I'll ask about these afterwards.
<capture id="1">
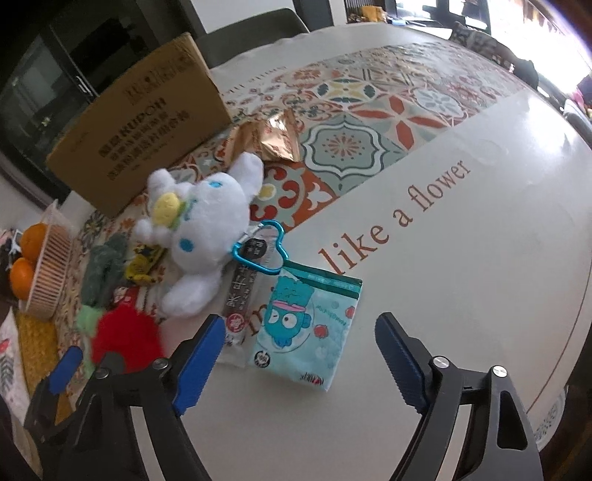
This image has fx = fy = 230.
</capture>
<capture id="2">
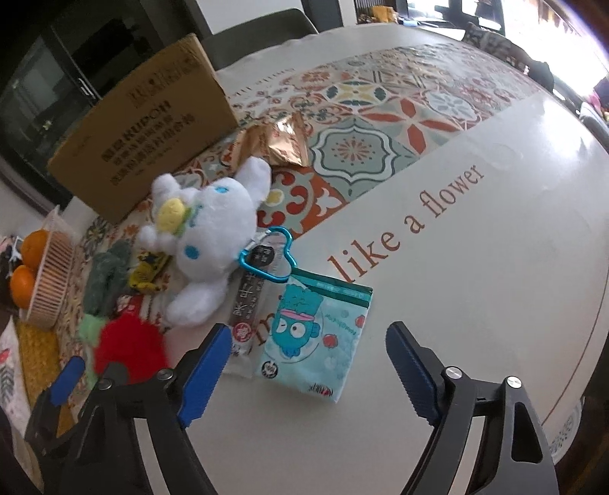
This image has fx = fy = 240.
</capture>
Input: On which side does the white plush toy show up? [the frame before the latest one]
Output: Left.
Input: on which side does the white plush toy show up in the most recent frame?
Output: Left.
